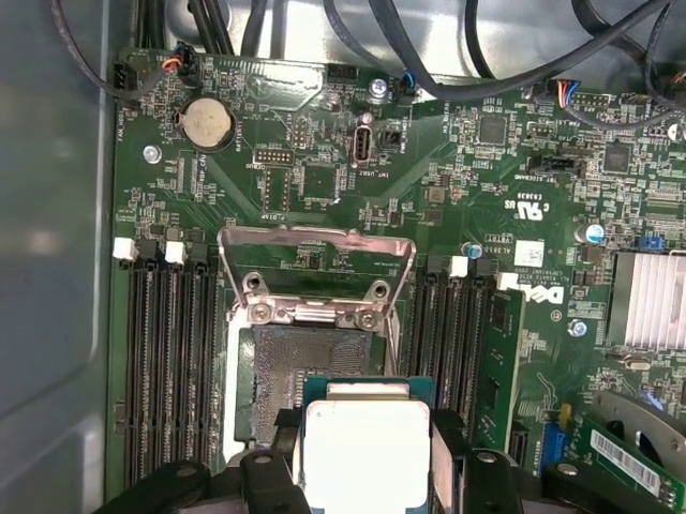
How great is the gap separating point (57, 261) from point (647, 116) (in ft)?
0.83

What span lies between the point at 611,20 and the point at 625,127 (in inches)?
2.41

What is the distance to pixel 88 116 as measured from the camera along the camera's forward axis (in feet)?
0.54

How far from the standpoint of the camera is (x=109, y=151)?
0.18m

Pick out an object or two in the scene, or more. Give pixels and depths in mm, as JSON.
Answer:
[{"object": "open socket", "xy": [306, 365], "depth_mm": 190}]

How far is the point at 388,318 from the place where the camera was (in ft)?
0.62

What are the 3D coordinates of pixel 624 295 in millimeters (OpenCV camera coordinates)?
(126, 15, 188)

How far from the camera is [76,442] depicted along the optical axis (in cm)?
17.7

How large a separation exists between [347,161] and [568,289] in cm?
11.8

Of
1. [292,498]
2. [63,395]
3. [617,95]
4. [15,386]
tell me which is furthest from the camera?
[617,95]

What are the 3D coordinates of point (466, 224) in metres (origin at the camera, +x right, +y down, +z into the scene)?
(0.056, -0.017, 0.191)

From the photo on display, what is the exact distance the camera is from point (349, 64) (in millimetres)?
180

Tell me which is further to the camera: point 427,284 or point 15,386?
point 427,284

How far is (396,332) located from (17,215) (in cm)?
14.7

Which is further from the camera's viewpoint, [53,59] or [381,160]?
[381,160]

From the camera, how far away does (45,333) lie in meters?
0.15

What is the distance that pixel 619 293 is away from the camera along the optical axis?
0.19 metres

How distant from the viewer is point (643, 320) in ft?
0.61
